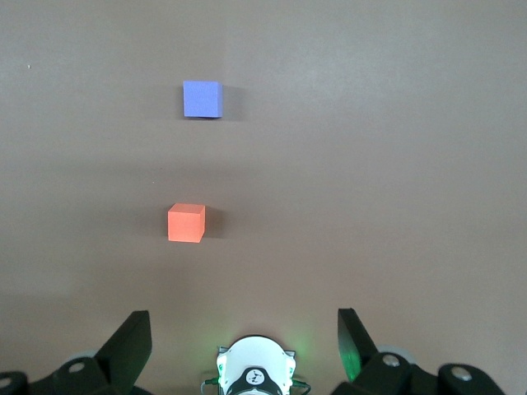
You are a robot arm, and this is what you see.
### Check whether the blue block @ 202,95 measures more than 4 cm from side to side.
Yes.

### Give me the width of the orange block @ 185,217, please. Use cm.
The physical width of the orange block @ 185,217 comes out to 6.9 cm.

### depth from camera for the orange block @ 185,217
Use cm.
Looking through the camera, the orange block @ 185,217 is about 61.2 cm away.

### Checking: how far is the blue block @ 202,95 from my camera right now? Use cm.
Relative to the camera, the blue block @ 202,95 sits at a depth of 55.3 cm.

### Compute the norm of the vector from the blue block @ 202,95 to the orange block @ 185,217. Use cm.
As the crow flies, the blue block @ 202,95 to the orange block @ 185,217 is 22.9 cm.

